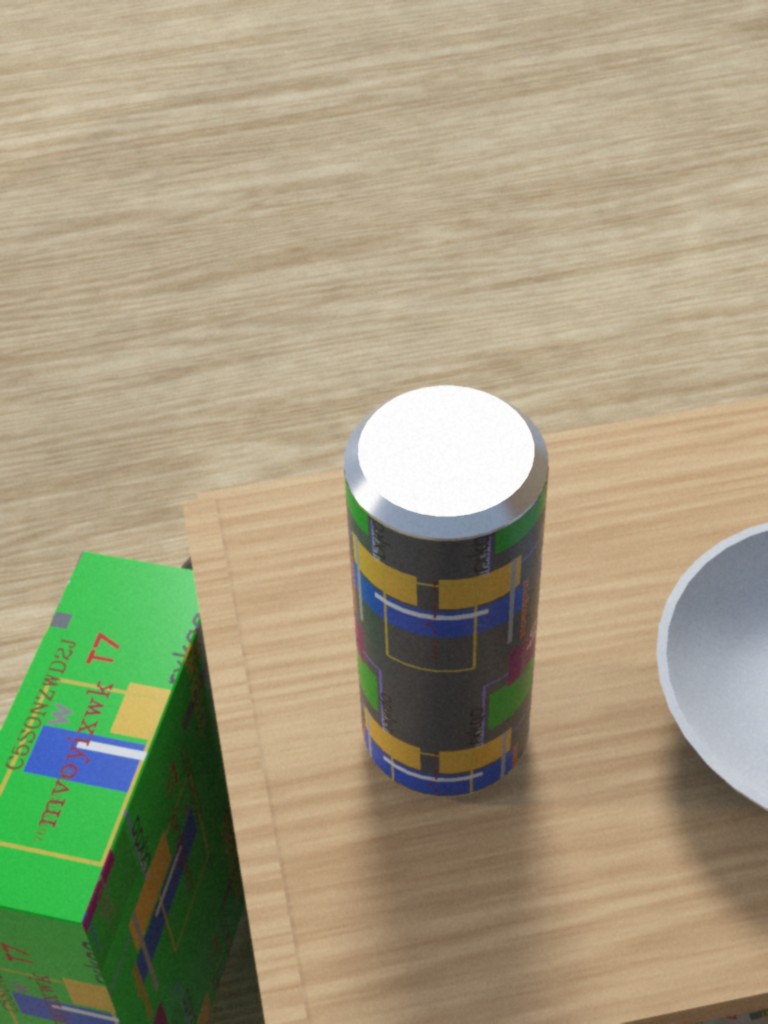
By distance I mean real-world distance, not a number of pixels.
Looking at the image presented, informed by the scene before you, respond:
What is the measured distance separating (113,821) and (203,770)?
0.333ft

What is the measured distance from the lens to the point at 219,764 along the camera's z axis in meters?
0.70

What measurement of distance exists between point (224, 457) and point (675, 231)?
2.194 ft

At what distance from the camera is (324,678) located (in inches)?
20.88

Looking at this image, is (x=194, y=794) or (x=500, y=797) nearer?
(x=500, y=797)

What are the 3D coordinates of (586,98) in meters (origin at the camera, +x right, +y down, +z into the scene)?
(0.282, -0.577, 2.244)

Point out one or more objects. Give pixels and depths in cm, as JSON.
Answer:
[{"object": "can", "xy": [446, 584], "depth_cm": 41.4}]

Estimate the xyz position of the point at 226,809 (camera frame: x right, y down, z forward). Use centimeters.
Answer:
(-7.1, 13.5, 72.9)

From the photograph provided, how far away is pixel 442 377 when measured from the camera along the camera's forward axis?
189.8 cm

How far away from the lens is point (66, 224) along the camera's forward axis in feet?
6.89

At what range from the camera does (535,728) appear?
516 millimetres

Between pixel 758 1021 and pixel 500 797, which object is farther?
pixel 758 1021

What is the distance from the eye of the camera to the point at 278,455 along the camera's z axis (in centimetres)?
182.5

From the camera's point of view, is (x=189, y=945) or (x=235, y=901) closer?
(x=189, y=945)

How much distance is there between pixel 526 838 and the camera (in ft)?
1.61

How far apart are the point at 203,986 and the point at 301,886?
286 millimetres

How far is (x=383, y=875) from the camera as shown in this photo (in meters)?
0.48

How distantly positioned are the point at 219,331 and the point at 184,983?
133.0cm
